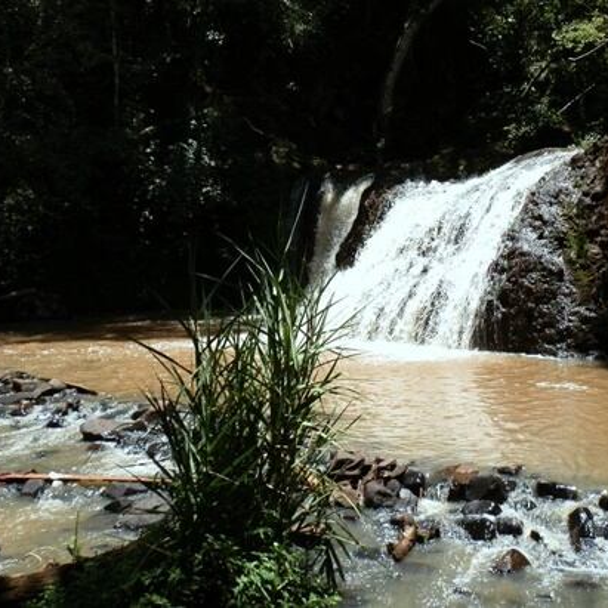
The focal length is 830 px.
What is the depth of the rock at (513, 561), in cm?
444.5
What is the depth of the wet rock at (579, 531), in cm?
483.2
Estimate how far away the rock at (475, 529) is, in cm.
485.2
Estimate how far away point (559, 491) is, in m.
5.441
